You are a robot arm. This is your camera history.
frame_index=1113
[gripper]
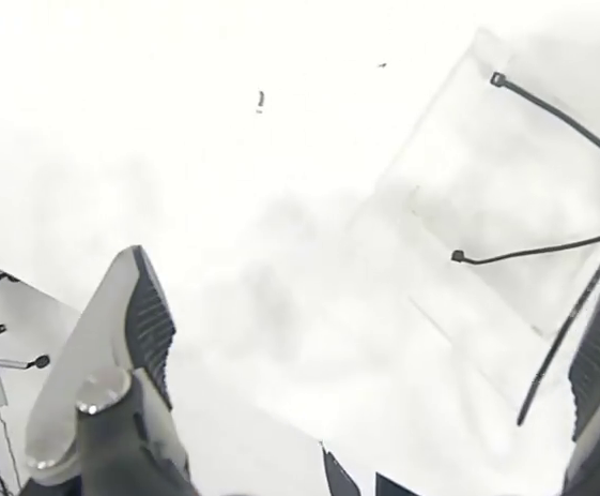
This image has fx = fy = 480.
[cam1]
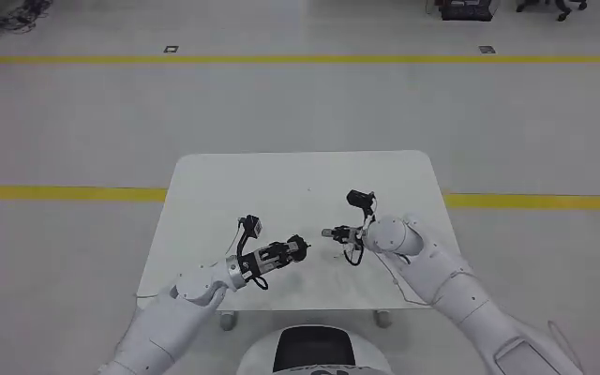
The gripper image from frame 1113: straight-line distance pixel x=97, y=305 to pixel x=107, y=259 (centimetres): 33
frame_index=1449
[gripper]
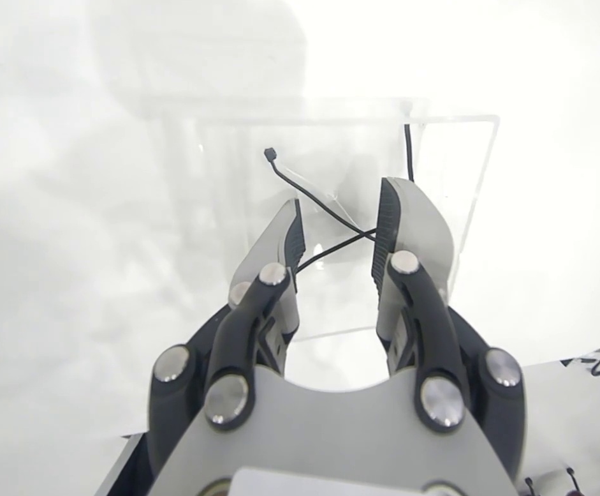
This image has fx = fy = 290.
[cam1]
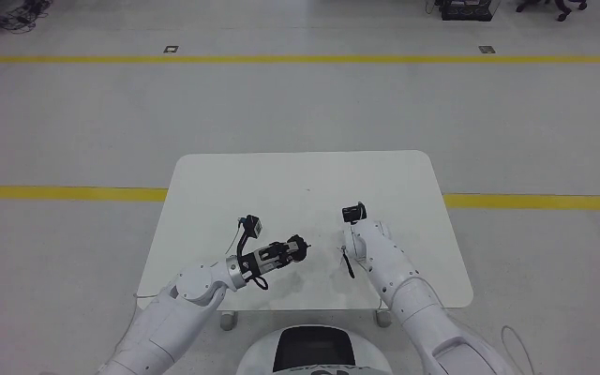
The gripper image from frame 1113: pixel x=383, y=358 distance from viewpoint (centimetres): 26
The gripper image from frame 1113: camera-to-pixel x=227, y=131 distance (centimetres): 27
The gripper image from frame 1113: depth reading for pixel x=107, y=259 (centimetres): 41
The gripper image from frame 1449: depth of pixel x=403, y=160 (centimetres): 13
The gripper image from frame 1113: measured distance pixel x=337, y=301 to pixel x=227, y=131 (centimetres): 11
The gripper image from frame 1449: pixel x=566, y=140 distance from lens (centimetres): 13
